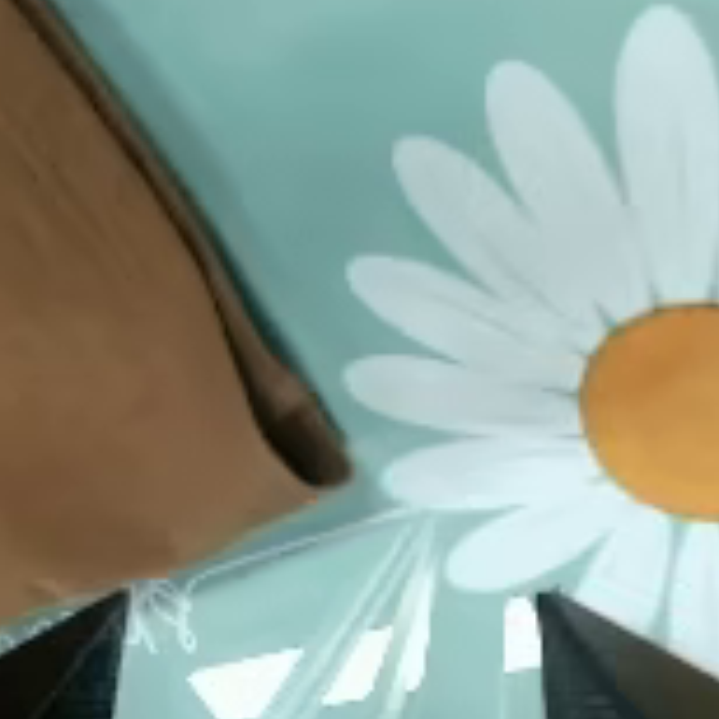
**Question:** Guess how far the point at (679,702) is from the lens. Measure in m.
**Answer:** approximately 0.144 m

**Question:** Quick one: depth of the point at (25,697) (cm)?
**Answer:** approximately 14.2 cm

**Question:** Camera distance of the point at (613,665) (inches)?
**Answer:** approximately 6.3 in

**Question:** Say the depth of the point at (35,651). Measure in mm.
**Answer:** approximately 160 mm

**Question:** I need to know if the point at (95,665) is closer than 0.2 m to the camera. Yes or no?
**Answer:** yes

